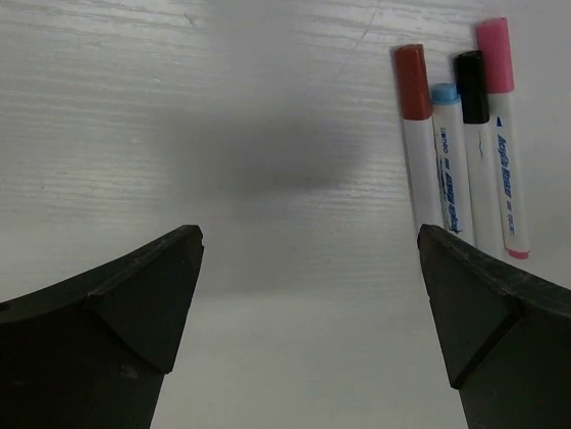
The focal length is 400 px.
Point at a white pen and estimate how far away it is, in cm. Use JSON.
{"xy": [468, 63], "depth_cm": 16.9}
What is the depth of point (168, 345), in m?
0.121
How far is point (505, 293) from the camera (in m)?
0.083
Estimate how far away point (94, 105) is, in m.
0.153
